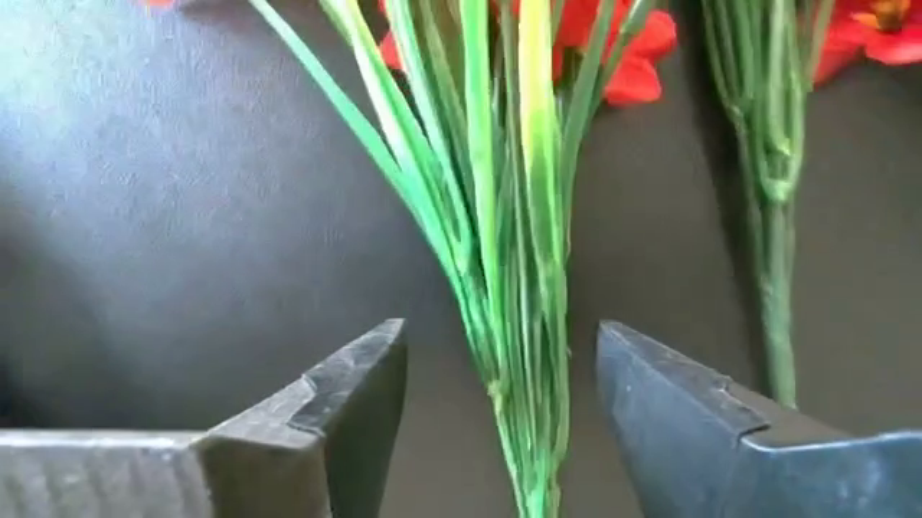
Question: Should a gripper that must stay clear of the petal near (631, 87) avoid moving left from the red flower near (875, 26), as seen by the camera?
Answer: yes

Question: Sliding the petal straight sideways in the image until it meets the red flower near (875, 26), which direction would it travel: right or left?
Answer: right

